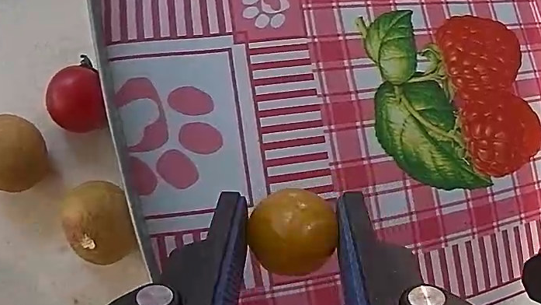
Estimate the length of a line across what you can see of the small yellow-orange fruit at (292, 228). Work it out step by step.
Actual size: about 2.3 cm
Endpoints: (292, 188), (292, 278)
Size in the image = 278 - 188 = 90 px
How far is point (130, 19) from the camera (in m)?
0.18
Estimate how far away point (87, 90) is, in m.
0.15
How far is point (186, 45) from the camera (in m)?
0.18
